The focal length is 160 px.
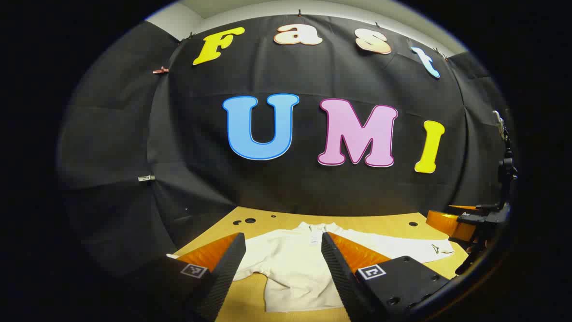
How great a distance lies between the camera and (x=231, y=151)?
0.712 metres

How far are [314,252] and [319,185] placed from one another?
344mm

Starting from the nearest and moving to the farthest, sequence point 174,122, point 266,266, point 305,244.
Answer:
point 266,266, point 305,244, point 174,122

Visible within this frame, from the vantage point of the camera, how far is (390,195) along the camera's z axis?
630 mm

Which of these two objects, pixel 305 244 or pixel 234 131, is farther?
pixel 234 131

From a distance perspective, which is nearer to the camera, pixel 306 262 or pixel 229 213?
pixel 306 262

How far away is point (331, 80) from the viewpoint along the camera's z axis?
552mm

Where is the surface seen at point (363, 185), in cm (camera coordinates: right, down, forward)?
(36.2, 12.6, 65.0)

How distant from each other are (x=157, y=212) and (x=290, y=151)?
2.630ft

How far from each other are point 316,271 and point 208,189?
0.728 metres

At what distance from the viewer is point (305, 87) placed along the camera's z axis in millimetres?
578

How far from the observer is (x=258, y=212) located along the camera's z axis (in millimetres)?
782

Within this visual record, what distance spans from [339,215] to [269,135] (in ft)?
1.872

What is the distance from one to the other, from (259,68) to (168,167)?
745 mm

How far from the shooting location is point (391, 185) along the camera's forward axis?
24.31 inches

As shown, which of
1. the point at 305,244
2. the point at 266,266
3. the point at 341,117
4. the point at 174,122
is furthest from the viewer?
the point at 174,122

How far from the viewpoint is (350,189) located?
67.0 cm

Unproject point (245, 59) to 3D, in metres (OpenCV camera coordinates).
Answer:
(-0.195, -0.559, 0.576)

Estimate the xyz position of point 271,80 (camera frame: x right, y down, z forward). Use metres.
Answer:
(-0.064, -0.401, 0.589)

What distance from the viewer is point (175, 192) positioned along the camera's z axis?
691 mm

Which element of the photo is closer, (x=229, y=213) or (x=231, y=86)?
(x=231, y=86)

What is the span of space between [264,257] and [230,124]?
62.6cm

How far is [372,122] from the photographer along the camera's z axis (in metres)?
0.564
